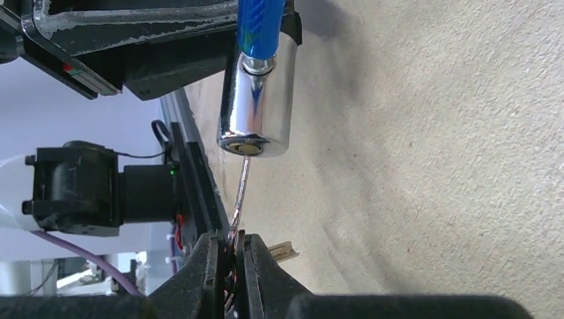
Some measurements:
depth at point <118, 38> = 0.142 m
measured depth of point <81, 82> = 0.171 m
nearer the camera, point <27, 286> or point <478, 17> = point <478, 17>
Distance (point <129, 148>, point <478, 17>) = 0.712 m
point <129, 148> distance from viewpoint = 0.743 m
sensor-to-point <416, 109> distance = 0.128 m
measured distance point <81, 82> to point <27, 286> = 1.183 m
